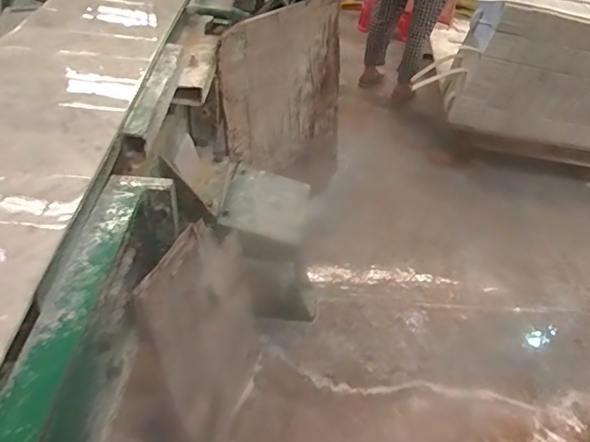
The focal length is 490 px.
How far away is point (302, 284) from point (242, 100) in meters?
0.564

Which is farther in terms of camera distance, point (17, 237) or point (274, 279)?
point (274, 279)

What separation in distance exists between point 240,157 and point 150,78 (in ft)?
1.676

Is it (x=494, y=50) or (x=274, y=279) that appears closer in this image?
(x=274, y=279)

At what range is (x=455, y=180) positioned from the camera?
1.979 metres

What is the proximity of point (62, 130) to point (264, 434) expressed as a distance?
83.7 centimetres

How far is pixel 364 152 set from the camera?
2.100 meters

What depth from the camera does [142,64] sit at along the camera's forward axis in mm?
1081

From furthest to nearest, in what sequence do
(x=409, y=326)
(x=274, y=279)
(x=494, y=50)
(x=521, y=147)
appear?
(x=521, y=147) > (x=494, y=50) > (x=409, y=326) > (x=274, y=279)

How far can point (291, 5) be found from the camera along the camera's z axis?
1.375 m

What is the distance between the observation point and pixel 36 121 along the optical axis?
91.4 cm

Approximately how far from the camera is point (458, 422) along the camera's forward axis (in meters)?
1.289

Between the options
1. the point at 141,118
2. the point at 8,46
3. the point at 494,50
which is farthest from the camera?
the point at 494,50

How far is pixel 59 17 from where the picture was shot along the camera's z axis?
4.360ft

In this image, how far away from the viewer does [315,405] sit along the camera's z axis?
1315 mm

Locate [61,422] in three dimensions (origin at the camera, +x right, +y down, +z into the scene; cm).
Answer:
(-26.6, 23.3, 63.6)

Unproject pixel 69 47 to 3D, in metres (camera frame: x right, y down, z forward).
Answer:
(-0.492, -0.391, 1.133)

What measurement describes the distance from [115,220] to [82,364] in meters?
0.222

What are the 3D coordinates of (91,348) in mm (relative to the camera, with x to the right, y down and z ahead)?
(-262, 166, 706)

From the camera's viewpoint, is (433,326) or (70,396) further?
(433,326)

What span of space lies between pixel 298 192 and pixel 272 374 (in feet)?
1.688

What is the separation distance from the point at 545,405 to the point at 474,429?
0.842 ft

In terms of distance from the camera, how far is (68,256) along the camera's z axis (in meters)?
0.731
